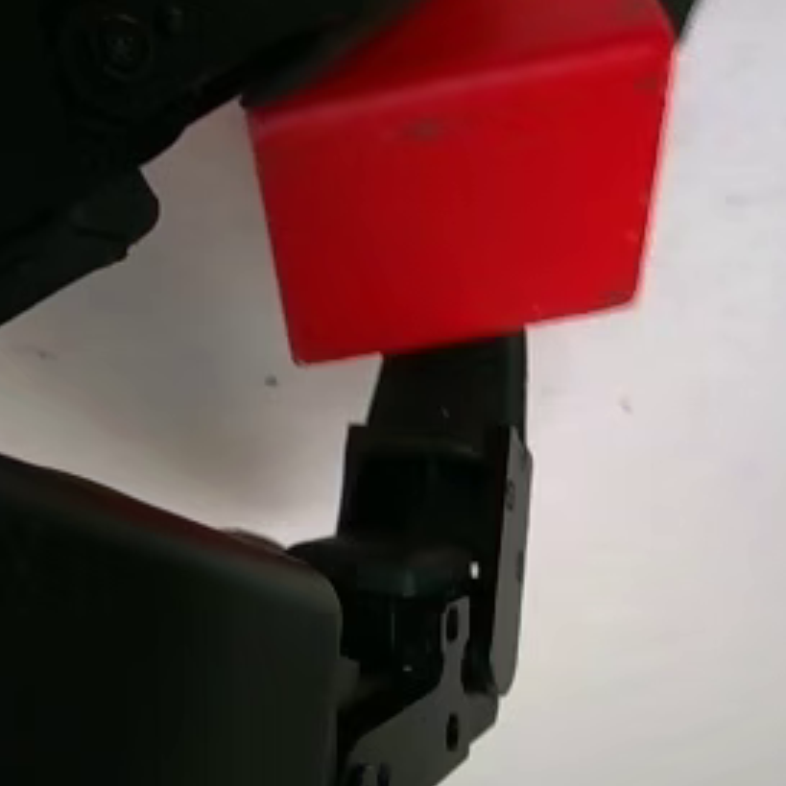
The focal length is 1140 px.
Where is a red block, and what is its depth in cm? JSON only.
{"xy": [459, 182], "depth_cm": 13.3}
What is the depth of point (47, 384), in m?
0.227
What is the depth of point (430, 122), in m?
0.126
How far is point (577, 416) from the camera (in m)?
0.253
